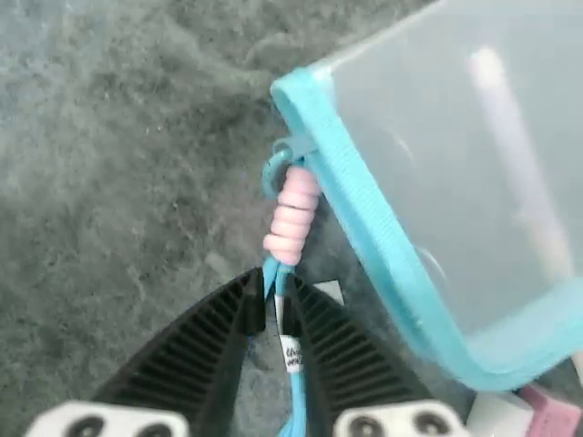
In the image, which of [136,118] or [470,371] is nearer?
[470,371]

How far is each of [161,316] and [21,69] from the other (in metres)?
0.113

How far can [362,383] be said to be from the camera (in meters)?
0.087

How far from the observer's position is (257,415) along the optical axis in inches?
6.67

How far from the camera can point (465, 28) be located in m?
0.164

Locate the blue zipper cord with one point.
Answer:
(294, 383)

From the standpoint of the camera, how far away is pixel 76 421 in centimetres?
7.0

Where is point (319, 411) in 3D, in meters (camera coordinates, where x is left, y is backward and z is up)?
(-0.004, -0.084, -0.039)

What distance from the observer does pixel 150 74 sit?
16.3 centimetres

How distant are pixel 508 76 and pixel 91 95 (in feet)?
0.546

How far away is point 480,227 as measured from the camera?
167 mm

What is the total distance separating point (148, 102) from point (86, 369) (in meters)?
0.111

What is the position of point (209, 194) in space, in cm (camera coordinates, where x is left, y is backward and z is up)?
(3.6, -16.6, 1.0)

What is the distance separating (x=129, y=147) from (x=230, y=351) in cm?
10.2

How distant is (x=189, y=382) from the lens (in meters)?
0.087

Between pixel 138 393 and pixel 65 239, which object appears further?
pixel 65 239

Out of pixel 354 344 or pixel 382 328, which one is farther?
pixel 382 328

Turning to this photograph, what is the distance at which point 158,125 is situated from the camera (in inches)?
6.47
